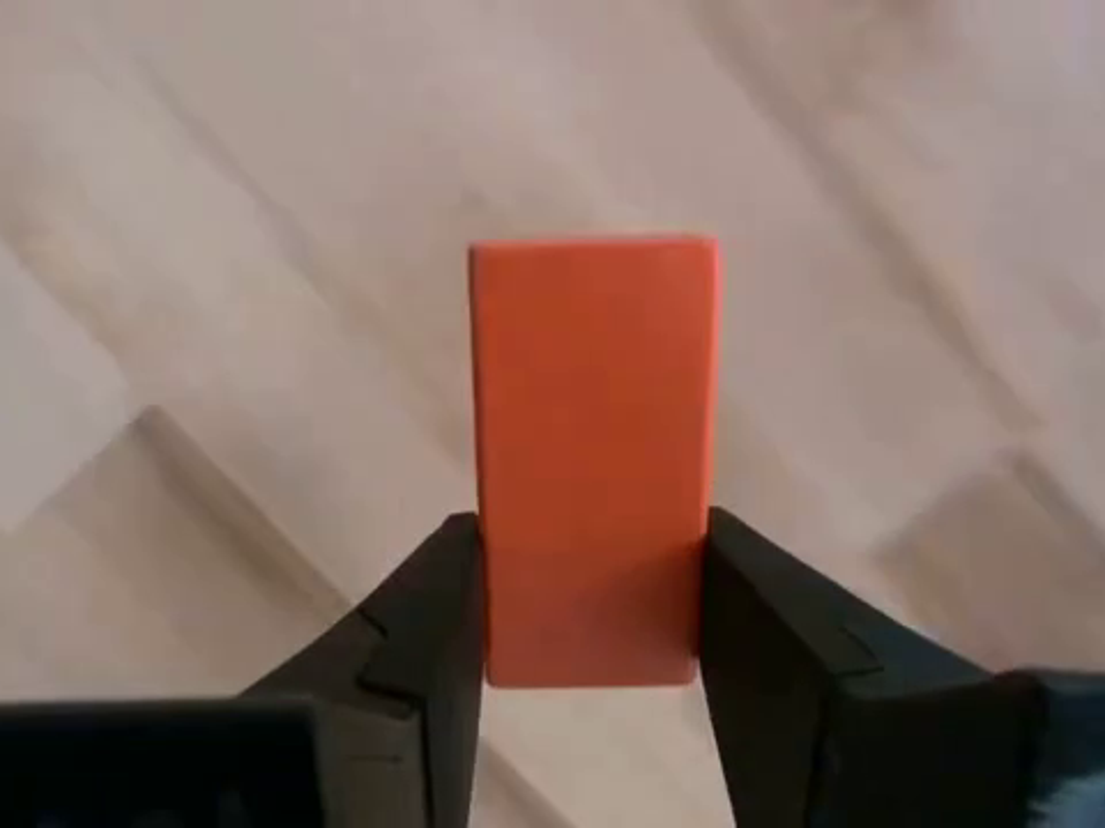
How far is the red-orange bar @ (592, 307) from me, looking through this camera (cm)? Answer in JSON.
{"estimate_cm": 8.8}
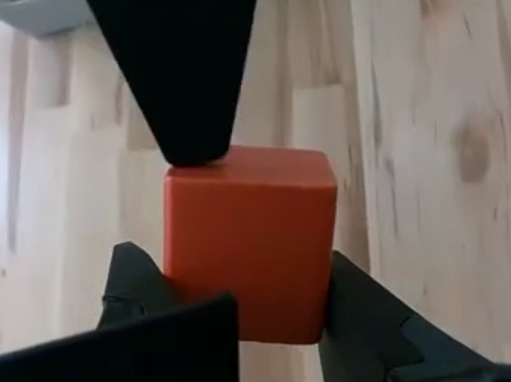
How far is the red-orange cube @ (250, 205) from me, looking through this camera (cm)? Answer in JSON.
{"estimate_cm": 8.4}
